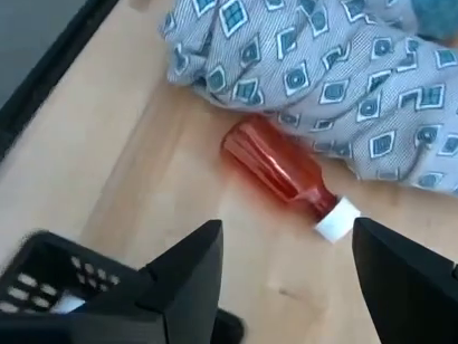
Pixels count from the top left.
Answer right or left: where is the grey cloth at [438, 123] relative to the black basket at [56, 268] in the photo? right
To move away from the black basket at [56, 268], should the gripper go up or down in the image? up
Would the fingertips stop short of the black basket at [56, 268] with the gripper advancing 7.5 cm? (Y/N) N
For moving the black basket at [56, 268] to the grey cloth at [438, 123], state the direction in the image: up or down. up
